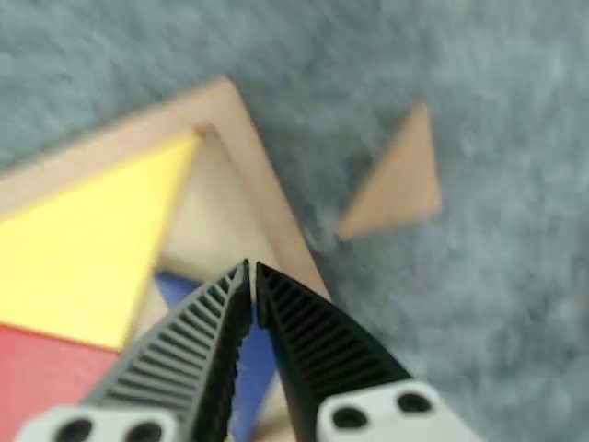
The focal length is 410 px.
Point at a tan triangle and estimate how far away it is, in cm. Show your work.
Position in the image: (397, 184)
Edge pixels: (374, 165), (439, 208)
Size in the image = √((439 - 374)² + (208 - 165)²) = 78 px
Actual size ≈ 2.5 cm
Distance = focal length × actual size / size in the image = 410 × 2.5 / 78 = 13.1 cm
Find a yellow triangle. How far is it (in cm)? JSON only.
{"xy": [84, 250], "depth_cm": 12.4}
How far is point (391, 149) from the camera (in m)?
0.13
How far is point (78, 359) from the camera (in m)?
0.13
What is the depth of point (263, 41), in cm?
12.3
